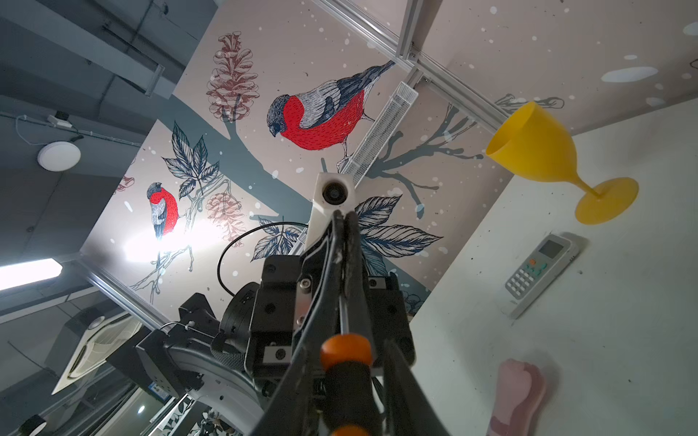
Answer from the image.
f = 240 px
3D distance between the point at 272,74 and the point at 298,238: 46 centimeters
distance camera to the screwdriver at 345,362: 8 centimeters
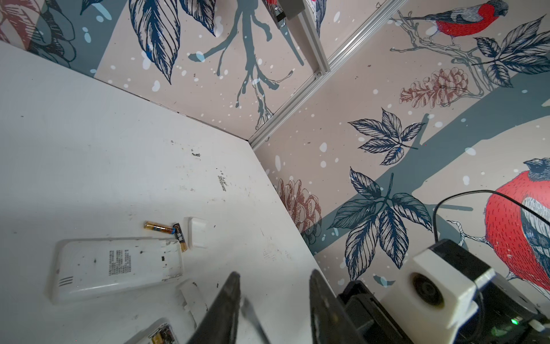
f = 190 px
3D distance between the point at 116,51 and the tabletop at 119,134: 18 centimeters
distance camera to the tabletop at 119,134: 34 centimeters
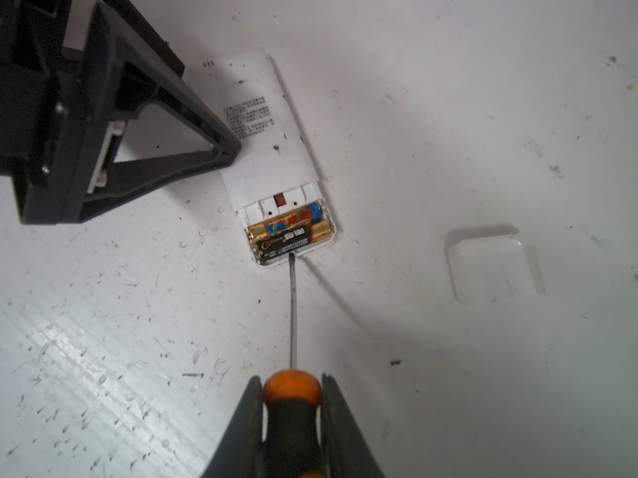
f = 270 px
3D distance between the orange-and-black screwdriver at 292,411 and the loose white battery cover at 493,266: 16 centimeters
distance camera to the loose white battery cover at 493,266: 19 centimeters
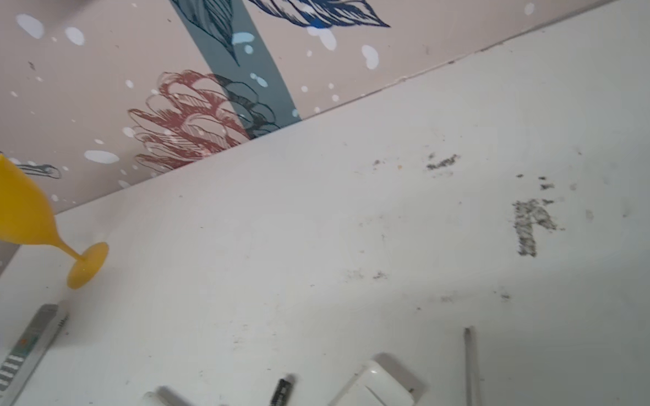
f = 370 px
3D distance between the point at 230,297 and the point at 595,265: 27 centimeters
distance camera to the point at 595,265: 24 centimeters
